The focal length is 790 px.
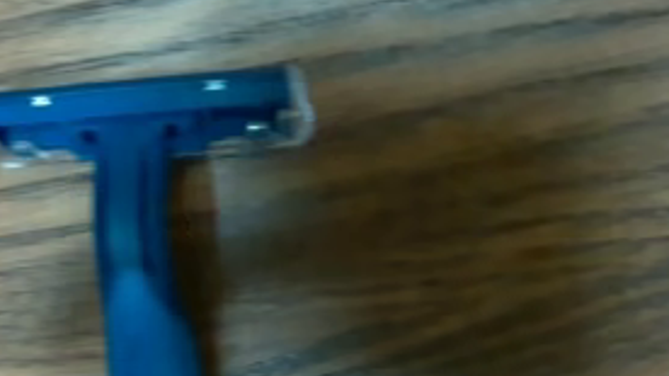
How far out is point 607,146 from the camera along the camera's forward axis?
0.105m

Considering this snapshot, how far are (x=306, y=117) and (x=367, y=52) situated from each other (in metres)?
0.012

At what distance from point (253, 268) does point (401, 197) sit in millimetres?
23

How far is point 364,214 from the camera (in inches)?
4.24

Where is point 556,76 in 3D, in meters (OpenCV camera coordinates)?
(0.029, -0.014, 0.104)

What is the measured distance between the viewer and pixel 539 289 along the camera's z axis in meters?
0.108

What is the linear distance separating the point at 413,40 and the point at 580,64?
22 millimetres

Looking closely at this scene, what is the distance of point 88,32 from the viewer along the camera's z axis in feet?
0.346

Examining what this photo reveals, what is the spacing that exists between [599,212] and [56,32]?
77 millimetres

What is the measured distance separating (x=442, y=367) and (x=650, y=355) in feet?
0.093

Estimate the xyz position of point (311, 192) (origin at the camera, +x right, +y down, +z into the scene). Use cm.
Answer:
(-0.3, 0.1, 10.8)

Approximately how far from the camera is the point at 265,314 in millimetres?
111

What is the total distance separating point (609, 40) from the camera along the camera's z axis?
0.338 feet

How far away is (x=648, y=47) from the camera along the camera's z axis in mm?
103

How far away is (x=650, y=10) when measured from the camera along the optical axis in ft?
0.335

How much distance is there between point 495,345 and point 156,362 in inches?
1.83

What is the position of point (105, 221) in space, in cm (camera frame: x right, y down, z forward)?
(-2.9, 0.4, 9.8)

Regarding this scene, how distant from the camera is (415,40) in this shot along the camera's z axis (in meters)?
0.104
